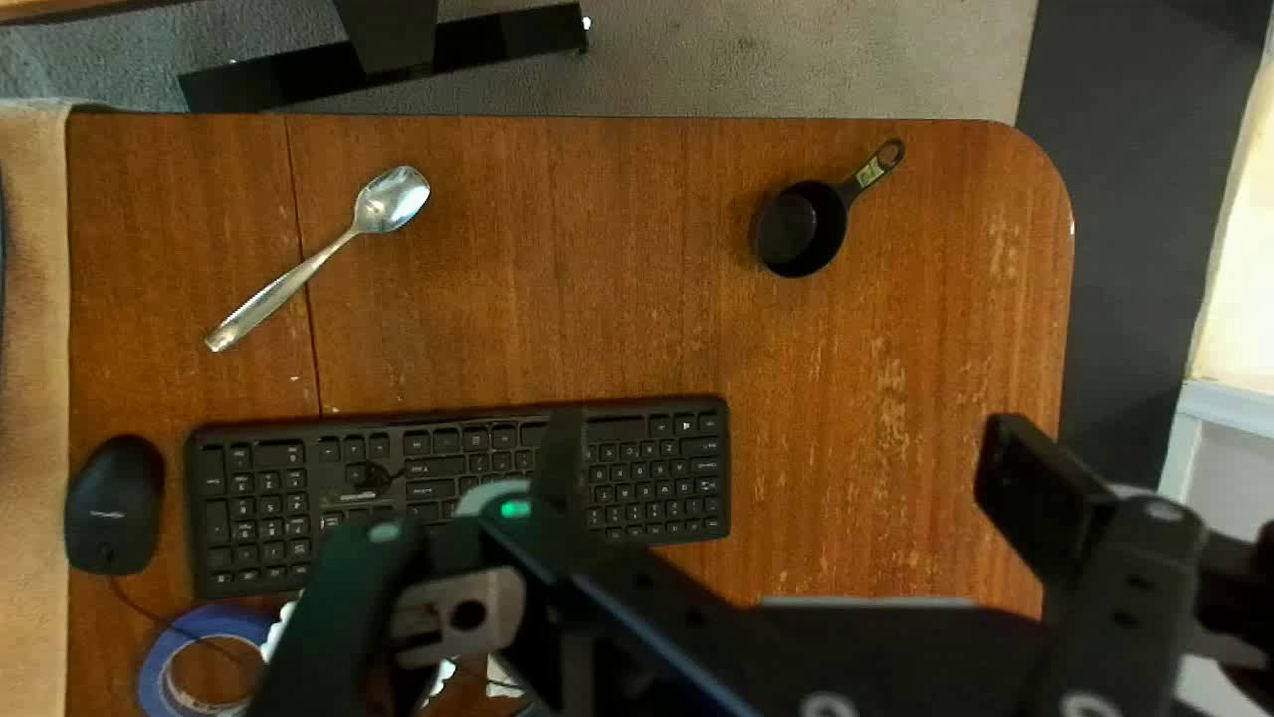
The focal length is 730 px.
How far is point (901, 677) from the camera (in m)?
0.08
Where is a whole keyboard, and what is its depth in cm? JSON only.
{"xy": [285, 481], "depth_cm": 57.7}
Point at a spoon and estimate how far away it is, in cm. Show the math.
Pixel: (395, 192)
Endpoints: (204, 340), (423, 176)
Apparent size = √((423 - 204)² + (340 - 176)²) = 274 px
Physical size ≈ 20.7 cm
Depth = focal length · physical size / apparent size = 730 · 20.7 / 274 = 55.1 cm
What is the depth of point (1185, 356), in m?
1.81
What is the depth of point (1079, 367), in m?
1.74
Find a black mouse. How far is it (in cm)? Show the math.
Pixel: (116, 491)
Endpoints: (106, 573), (120, 436)
Apparent size = √((120 - 106)² + (573 - 436)²) = 138 px
Physical size ≈ 10.4 cm
Depth = focal length · physical size / apparent size = 730 · 10.4 / 138 = 55.0 cm
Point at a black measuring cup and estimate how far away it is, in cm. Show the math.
Pixel: (802, 220)
Endpoints: (765, 265), (892, 138)
Apparent size = √((892 - 765)² + (265 - 138)²) = 180 px
Physical size ≈ 16.9 cm
Depth = focal length · physical size / apparent size = 730 · 16.9 / 180 = 68.5 cm
